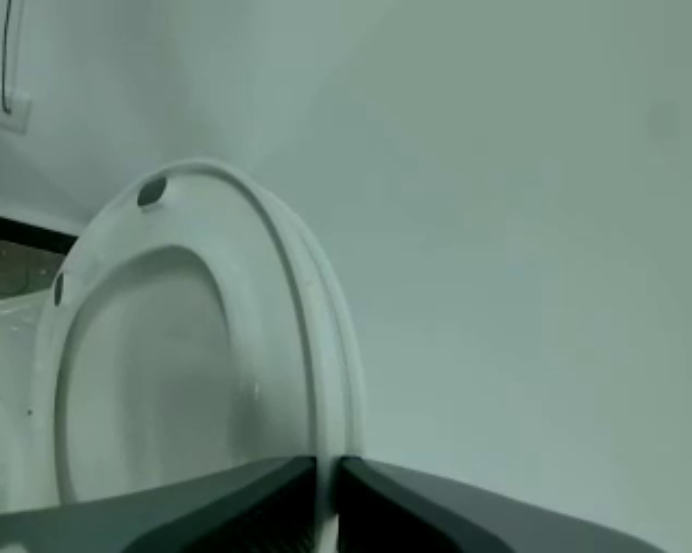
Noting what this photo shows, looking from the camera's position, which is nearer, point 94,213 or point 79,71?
point 79,71

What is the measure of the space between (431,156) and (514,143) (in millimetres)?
112

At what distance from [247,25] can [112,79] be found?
28.4cm

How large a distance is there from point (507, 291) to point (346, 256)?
0.244m

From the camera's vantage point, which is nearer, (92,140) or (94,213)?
(92,140)

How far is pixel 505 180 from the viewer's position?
35.1 centimetres

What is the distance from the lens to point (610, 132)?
0.915 feet

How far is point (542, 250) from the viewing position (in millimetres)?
309

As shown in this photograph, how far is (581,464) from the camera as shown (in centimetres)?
23.4

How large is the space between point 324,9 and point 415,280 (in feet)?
1.812

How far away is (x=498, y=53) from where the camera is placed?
0.387 metres

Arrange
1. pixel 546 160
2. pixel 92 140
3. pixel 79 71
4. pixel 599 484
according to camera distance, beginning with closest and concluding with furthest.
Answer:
pixel 599 484
pixel 546 160
pixel 79 71
pixel 92 140

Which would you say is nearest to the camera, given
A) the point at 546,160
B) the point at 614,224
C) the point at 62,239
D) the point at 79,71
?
the point at 614,224

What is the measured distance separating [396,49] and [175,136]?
496 mm

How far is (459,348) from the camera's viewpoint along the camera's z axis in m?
0.346

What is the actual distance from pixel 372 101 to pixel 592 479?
1.959 ft

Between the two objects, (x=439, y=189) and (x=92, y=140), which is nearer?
(x=439, y=189)

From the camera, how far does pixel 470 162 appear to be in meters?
0.388

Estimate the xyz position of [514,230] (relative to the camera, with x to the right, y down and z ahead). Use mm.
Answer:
(179, -51, 334)

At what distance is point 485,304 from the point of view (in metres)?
0.337

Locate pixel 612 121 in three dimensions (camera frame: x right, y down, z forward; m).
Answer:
(0.276, -0.166, 0.279)

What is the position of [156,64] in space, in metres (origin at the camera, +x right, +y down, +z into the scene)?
(-0.360, -0.417, 0.532)

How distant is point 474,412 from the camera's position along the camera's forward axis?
0.315 metres
